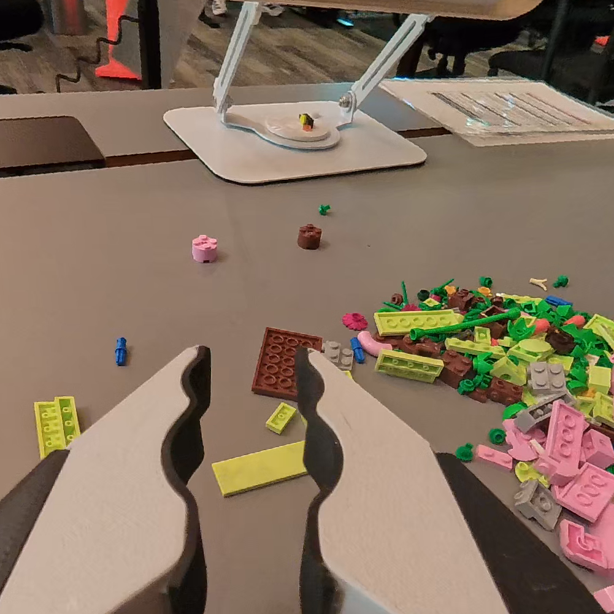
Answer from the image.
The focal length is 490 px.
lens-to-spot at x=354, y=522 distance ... 0.075 metres
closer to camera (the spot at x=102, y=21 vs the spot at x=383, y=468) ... the spot at x=383, y=468
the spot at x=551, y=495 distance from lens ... 0.216 metres
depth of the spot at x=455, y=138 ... 0.602 metres
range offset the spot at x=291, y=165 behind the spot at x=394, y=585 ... 0.399 metres
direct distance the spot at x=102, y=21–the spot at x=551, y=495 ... 4.432 metres
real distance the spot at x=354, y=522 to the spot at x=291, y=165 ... 0.417 metres
